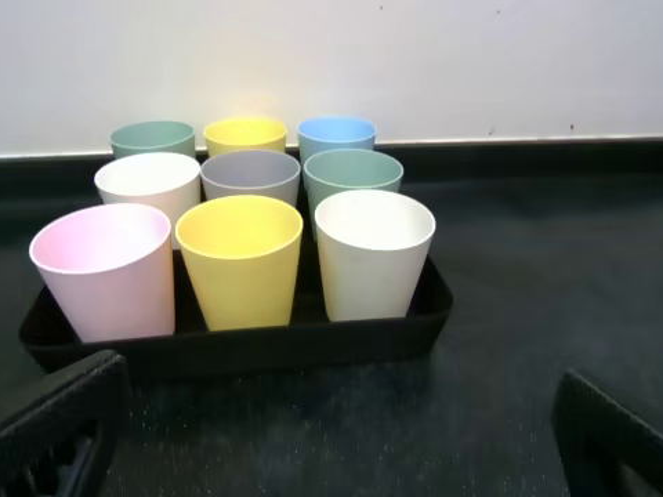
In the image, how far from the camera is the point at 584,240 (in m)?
0.477

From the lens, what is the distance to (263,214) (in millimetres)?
325

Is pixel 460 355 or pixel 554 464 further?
pixel 460 355

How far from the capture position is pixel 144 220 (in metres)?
0.308

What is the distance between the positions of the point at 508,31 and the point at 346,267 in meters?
0.367

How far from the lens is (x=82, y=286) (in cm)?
24.3

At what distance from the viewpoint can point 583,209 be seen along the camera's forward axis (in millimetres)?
538

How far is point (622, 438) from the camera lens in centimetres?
7.2

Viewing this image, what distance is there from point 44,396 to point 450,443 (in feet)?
0.758

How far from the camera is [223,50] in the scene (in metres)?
0.464

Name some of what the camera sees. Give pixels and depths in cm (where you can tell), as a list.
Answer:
- yellow cup (242, 260): 25.3 cm
- pink cup (107, 269): 24.0 cm
- white cup (372, 254)
- tray (299, 344): 28.6 cm

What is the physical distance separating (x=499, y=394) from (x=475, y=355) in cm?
3.5

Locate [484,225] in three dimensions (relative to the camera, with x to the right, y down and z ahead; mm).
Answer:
(167, -25, 497)

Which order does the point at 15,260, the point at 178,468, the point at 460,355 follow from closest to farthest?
the point at 178,468 < the point at 460,355 < the point at 15,260

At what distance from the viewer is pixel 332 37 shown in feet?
1.552

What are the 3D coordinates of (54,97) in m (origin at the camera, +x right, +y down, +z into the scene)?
(-0.292, -0.160, 0.460)

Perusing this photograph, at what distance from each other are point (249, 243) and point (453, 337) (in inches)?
6.61

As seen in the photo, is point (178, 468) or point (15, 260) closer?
point (178, 468)
